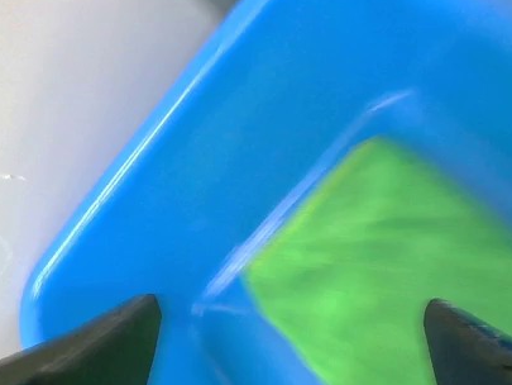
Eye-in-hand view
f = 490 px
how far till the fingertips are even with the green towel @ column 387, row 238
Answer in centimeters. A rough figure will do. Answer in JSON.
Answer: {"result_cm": 13}
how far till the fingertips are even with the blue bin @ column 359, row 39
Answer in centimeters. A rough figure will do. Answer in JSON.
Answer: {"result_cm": 21}
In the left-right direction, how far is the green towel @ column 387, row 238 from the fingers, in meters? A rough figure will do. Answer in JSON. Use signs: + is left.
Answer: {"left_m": -0.06}
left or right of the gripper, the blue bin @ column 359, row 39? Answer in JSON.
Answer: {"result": "right"}
